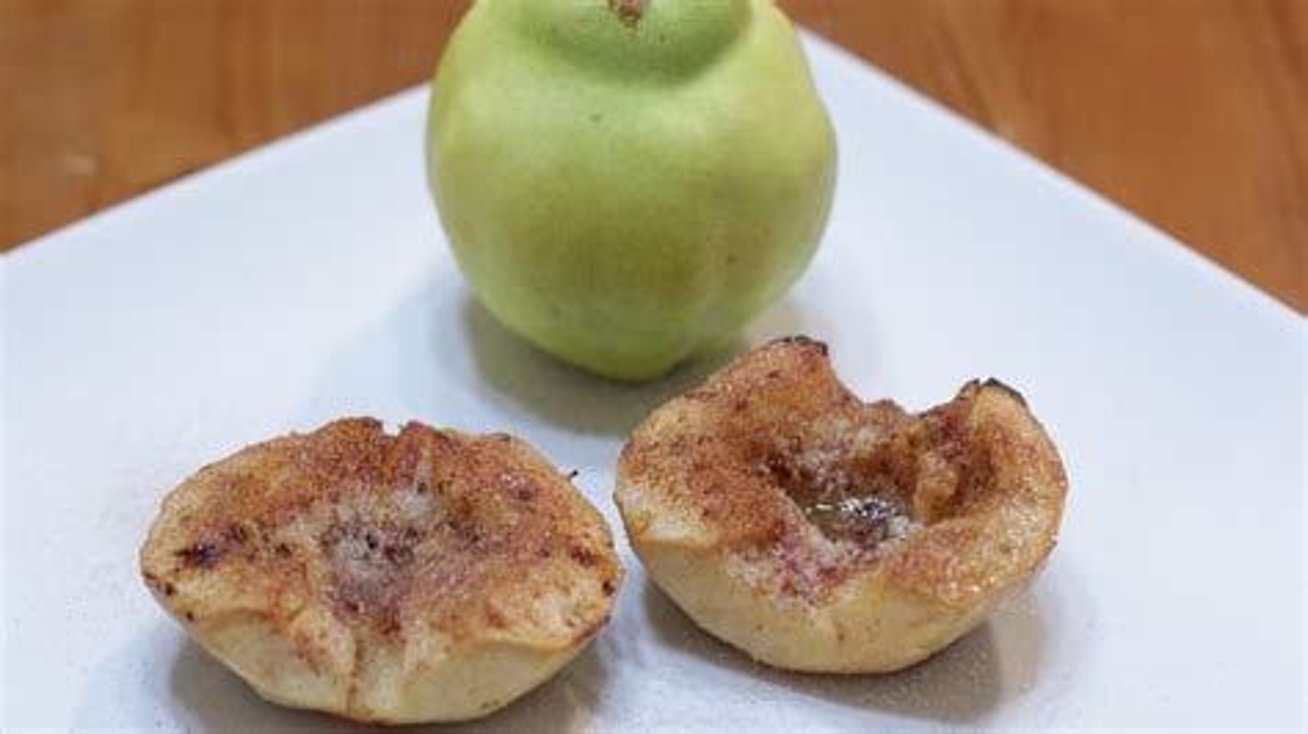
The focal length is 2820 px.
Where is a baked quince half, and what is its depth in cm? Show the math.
Position in the image: (384, 569)
Opposite edges: (142, 558), (616, 580)
Span in the image = sqrt((616 - 142)^2 + (580 - 558)^2) = 475 px
True span ≈ 7.7 cm
Depth = focal length * true span / span in the image = 2820 * 7.7 / 475 = 45.7 cm
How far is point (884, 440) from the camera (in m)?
0.492
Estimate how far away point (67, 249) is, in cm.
55.1
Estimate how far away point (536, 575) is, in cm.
45.3
